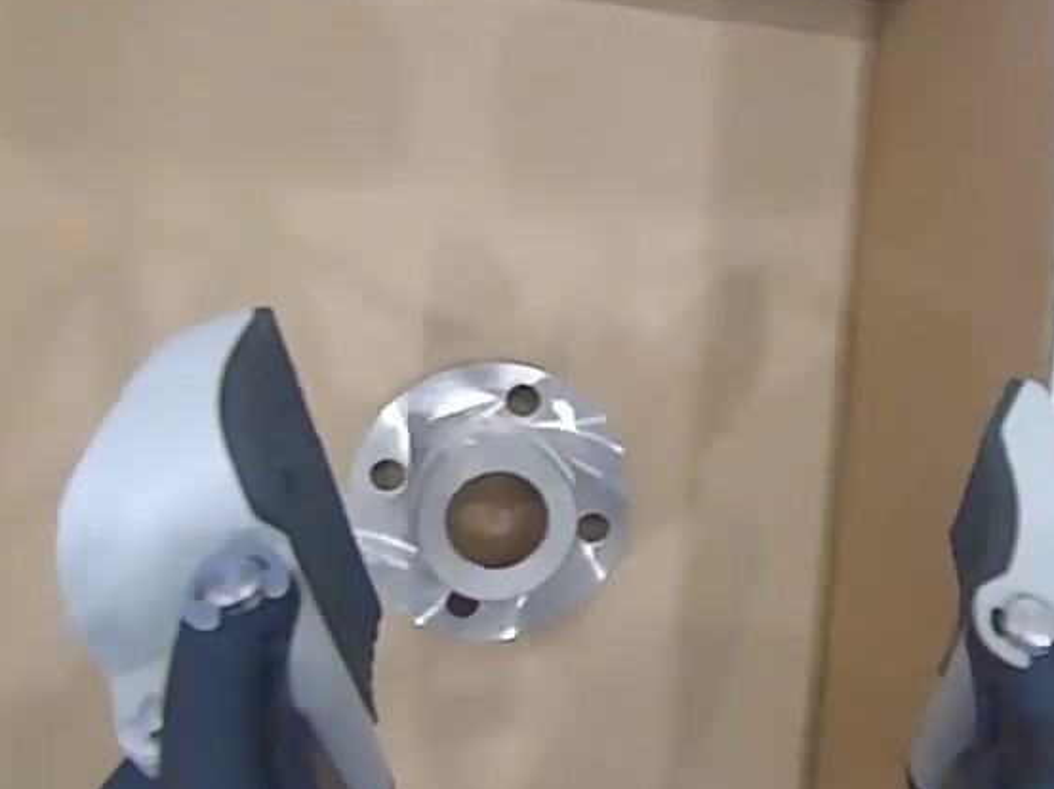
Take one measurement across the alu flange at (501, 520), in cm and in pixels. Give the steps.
Physical size ≈ 5.7 cm
Edges: (430, 376), (552, 621)
Size in pixels = √((552 − 430)² + (621 − 376)²) = 274 px
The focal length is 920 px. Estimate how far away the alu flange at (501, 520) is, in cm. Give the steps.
Distance from the camera = focal length × physical size / size in pixels = 920 × 5.7 / 274 = 19.1 cm
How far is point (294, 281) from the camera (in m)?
0.183
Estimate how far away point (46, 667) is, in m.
0.179
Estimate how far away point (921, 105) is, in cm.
18.7
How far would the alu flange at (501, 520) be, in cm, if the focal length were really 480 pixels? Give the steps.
Distance from the camera = focal length × physical size / size in pixels = 480 × 5.7 / 274 = 10.0 cm
